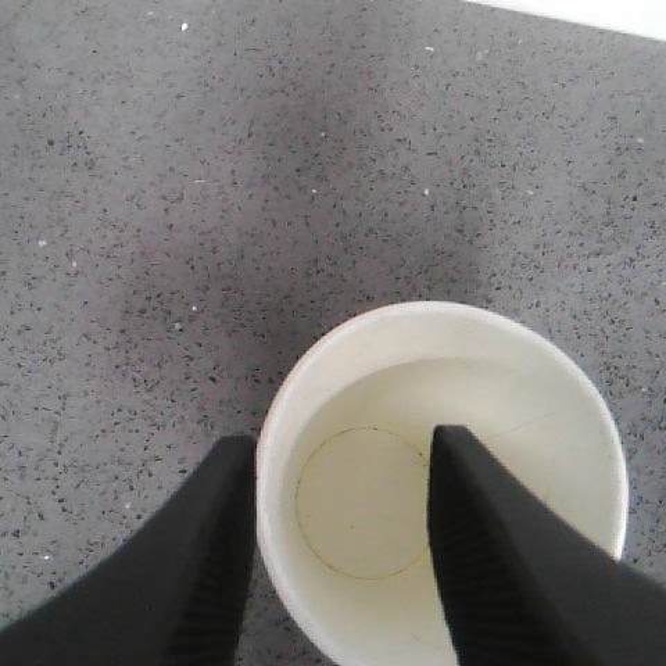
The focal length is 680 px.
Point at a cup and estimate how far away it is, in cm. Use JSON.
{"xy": [405, 368], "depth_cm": 20.9}
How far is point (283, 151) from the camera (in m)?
0.34
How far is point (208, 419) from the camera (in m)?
0.29
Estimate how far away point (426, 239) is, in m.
0.33
